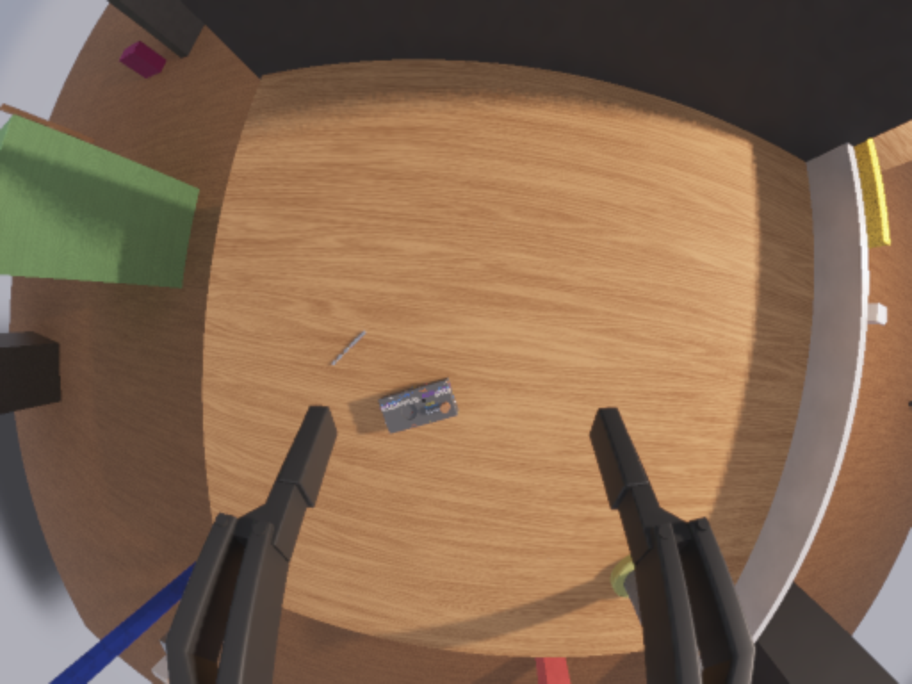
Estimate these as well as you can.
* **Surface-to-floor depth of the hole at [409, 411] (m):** 0.003 m
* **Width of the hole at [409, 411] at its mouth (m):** 0.021 m
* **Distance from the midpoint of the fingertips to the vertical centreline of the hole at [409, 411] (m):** 0.110 m
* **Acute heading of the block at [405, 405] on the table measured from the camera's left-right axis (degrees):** 18 degrees
